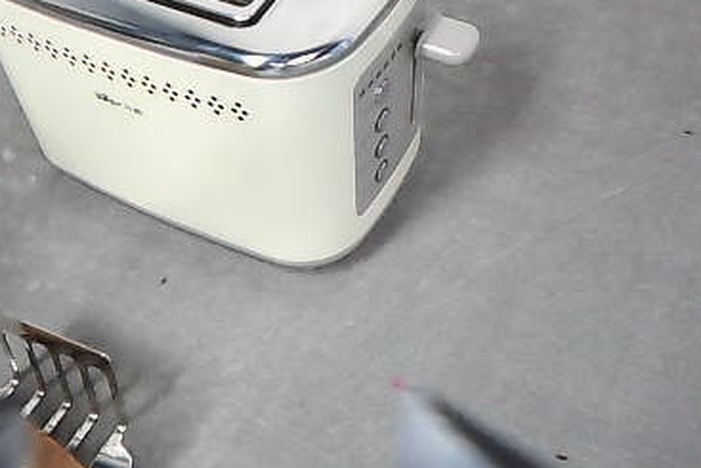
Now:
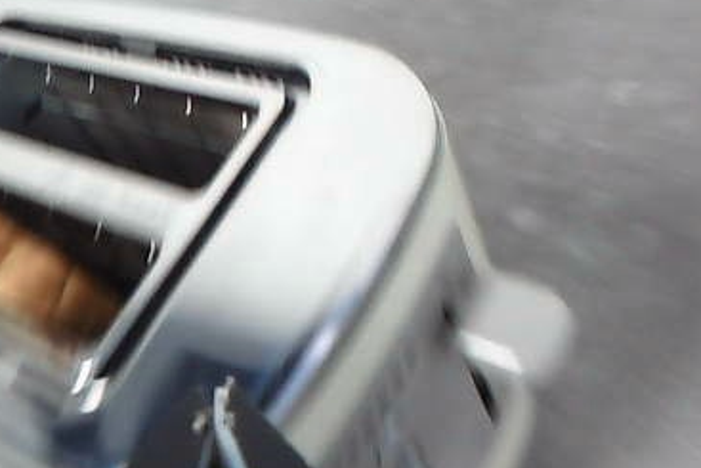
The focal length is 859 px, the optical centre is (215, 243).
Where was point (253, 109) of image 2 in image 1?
out of view
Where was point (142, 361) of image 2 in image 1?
[277, 9]
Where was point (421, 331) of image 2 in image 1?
[406, 30]
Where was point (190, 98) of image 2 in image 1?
out of view
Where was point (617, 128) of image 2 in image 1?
[475, 9]
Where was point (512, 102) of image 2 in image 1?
out of view
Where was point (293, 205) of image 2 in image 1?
out of view
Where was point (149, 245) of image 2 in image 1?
out of view
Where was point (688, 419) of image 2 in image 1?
[504, 160]
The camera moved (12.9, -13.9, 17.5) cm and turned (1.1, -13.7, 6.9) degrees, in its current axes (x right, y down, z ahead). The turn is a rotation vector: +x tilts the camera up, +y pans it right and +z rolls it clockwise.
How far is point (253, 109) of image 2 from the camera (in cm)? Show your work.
Same point in image 1: out of view, so can't triangulate
Depth by eye ≈ 25.3 cm
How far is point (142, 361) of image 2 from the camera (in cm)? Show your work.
Same point in image 1: (277, 9)
Lens distortion: small
Corrected for the turn = (277, 9) rotated by (-1.1, 13.7, -6.9) degrees = (460, -2)
Parallax in y = -2 − 361 = -363 px
Pixels from centre = -2 − 243 = -245 px
Depth = (focal length × move down − pixels from centre × move ahead) ÷ parallax = (859 × (-13.9) − (-245) × 17.5) ÷ (-363) = (-11940.1 − (-4287.5)) ÷ (-363) = -7652.6 ÷ (-363) = 21.1 cm
